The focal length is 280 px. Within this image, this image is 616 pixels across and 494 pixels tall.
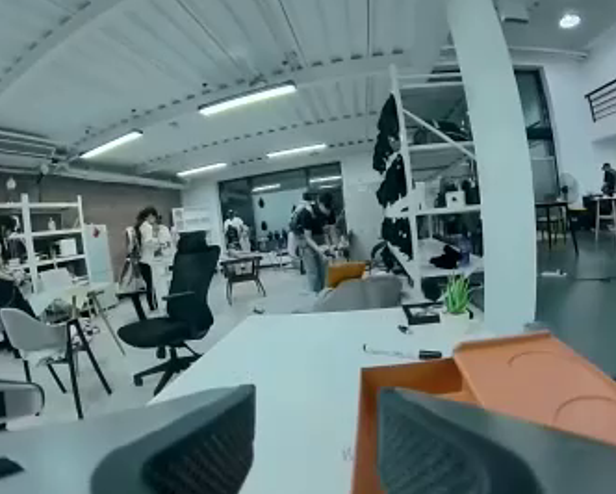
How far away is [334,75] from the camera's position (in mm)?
3120

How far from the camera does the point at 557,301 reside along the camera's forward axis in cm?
161.2

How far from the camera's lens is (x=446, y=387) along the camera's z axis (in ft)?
1.076

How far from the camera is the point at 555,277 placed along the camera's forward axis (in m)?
2.132

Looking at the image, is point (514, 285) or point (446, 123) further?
point (446, 123)

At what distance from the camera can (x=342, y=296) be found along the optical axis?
99.76 inches

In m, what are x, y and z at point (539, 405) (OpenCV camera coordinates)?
(0.210, 0.144, 0.190)

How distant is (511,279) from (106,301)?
5.654 meters

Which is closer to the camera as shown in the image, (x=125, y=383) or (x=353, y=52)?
(x=125, y=383)

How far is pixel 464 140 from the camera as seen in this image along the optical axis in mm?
1816

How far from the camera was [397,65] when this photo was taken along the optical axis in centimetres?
295.5

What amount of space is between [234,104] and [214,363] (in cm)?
331.4

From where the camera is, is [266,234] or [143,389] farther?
[266,234]

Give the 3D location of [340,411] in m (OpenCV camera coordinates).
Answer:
(0.045, 0.227, 0.352)

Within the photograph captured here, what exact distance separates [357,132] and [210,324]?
159.92 inches

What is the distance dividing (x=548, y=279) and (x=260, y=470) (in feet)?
9.748

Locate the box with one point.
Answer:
[570,392]

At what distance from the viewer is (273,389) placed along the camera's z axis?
42.8cm
